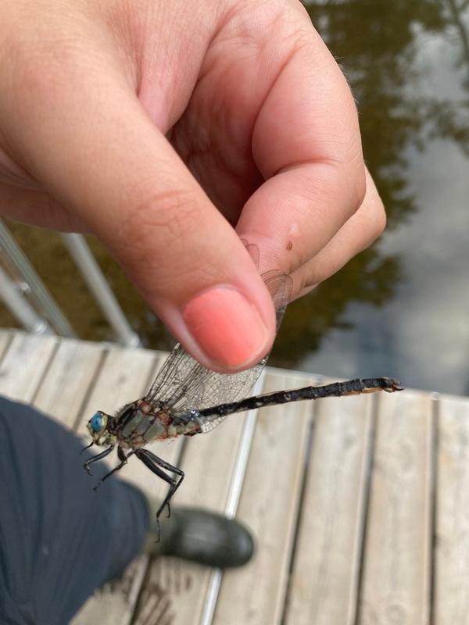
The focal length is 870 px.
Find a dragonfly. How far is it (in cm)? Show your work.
Pixel: (201, 403)
Endpoints: (84, 464), (388, 377)
Apparent size = √((388 - 84)² + (464 - 377)²) = 316 px
Actual size ≈ 4.9 cm
Distance = focal length × actual size / apparent size = 870 × 4.9 / 316 = 13.5 cm
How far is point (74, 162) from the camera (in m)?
0.102
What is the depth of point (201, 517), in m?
0.201
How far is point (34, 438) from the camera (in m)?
0.158
